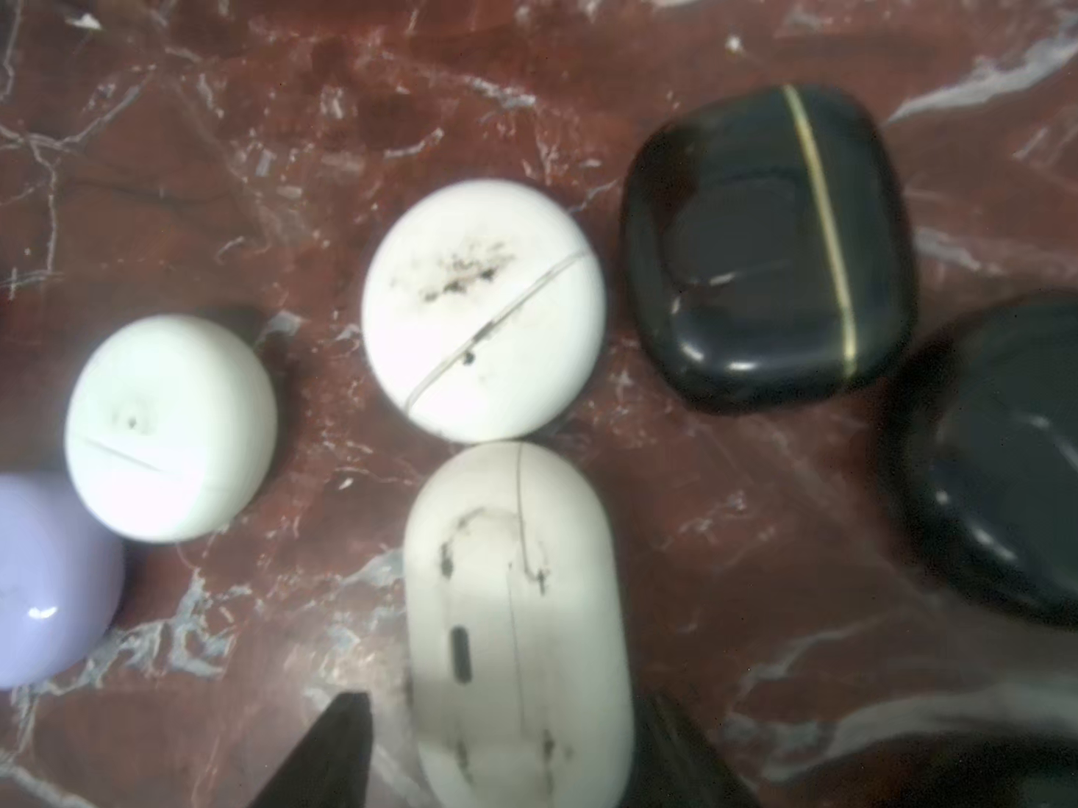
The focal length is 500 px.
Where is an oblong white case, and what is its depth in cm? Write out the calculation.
Pixel: (516, 611)
Endpoints: (408, 659), (625, 641)
Size in pixels = √((625 − 408)² + (659 − 641)²) = 218 px
Real size ≈ 3.9 cm
Distance = focal length × real size ÷ size in pixels = 500 × 3.9 ÷ 218 = 8.9 cm
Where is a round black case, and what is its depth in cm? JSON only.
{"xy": [1058, 458], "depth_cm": 7.1}
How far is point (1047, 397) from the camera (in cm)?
7.2
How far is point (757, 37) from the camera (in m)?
0.107
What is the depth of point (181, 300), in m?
0.135
